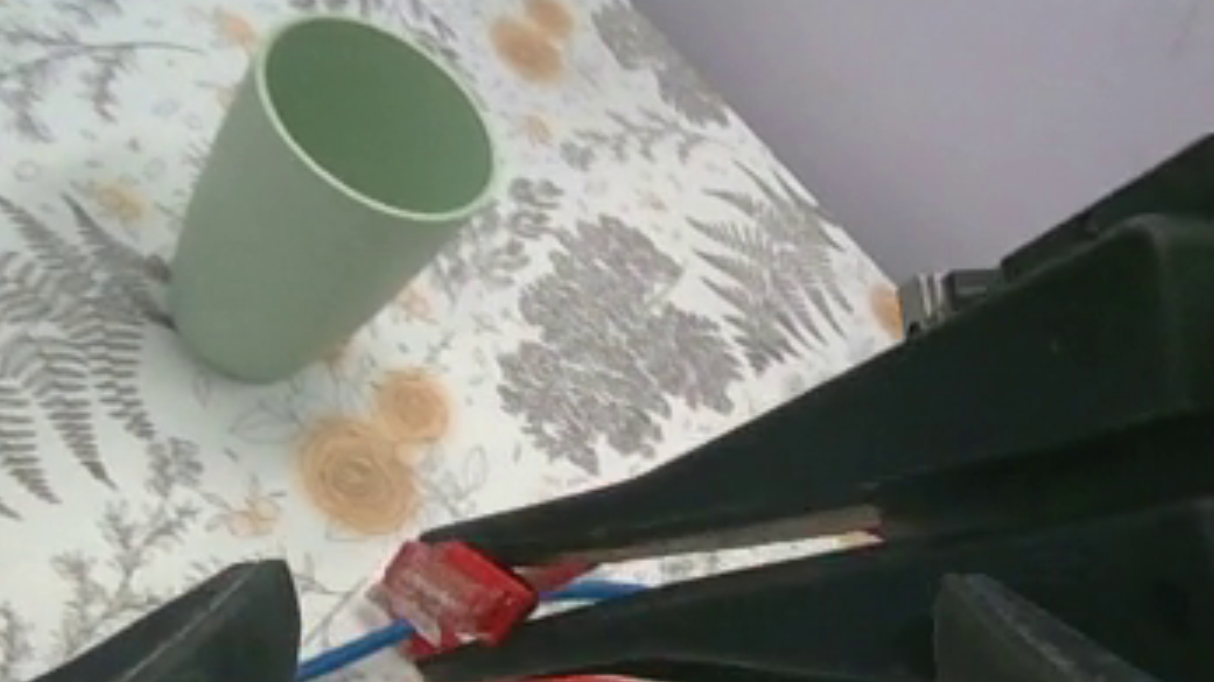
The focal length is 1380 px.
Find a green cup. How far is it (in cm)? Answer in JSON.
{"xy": [327, 194], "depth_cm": 37.0}
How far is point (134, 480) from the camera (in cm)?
40.6
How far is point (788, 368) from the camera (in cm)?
64.2
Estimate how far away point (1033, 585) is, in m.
0.155
